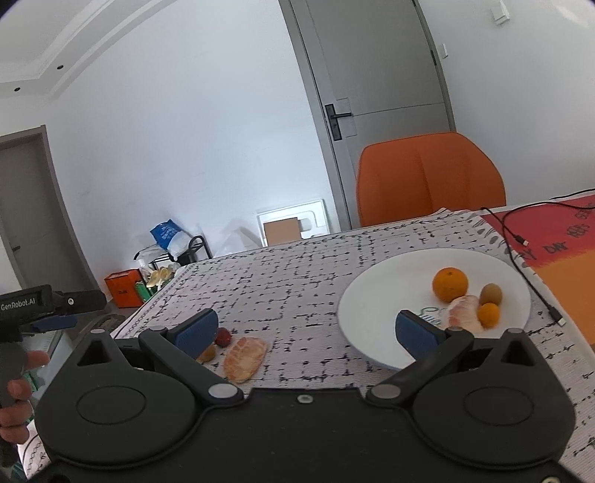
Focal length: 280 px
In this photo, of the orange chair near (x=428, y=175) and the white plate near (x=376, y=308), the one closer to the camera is the white plate.
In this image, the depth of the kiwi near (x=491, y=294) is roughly 239 millimetres.
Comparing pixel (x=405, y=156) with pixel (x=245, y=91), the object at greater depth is pixel (x=245, y=91).
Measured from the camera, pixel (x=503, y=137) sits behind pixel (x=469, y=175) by 236 millimetres.
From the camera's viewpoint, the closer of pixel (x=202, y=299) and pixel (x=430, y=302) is pixel (x=430, y=302).
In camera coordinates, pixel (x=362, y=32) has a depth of 1341 millimetres.
